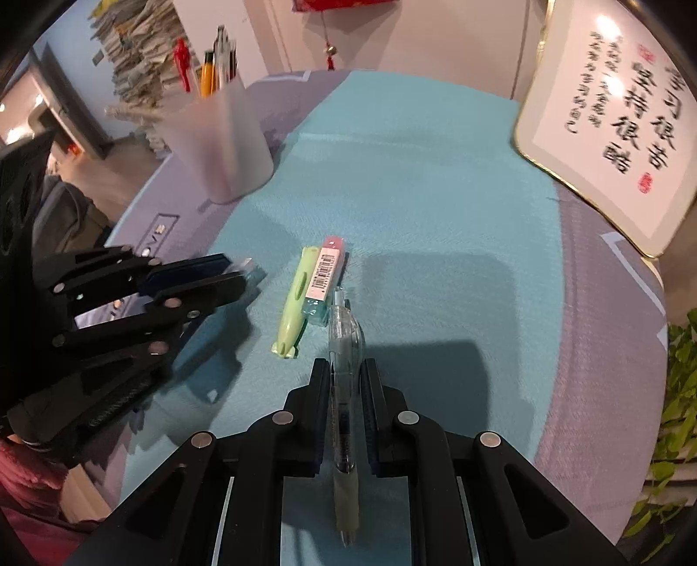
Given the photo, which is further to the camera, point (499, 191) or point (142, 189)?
point (142, 189)

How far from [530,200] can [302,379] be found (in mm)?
211

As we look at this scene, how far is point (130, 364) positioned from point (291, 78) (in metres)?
0.43

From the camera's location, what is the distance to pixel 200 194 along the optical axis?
21.5 centimetres

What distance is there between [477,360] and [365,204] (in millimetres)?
125

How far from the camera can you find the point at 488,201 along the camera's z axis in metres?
0.17

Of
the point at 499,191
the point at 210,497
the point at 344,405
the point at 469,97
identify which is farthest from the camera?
the point at 469,97

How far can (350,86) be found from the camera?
0.26 metres

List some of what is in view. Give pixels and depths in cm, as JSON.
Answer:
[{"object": "barcode label", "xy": [327, 274], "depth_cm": 14.2}, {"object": "light green highlighter", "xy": [294, 305], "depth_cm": 14.5}, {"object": "pale rubbery grip", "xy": [346, 499], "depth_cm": 10.5}]

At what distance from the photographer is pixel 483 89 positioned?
0.37 m

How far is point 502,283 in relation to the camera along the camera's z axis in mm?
147

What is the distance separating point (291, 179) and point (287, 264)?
3.23 inches

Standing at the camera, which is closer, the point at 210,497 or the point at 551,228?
the point at 210,497

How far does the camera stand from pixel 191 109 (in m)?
0.12

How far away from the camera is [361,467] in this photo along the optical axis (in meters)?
0.12

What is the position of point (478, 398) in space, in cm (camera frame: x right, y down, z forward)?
(7.1, 5.4, 12.5)

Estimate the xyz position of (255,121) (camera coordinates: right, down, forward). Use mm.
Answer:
(-70, -135, 166)

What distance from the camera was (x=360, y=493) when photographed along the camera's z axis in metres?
0.11
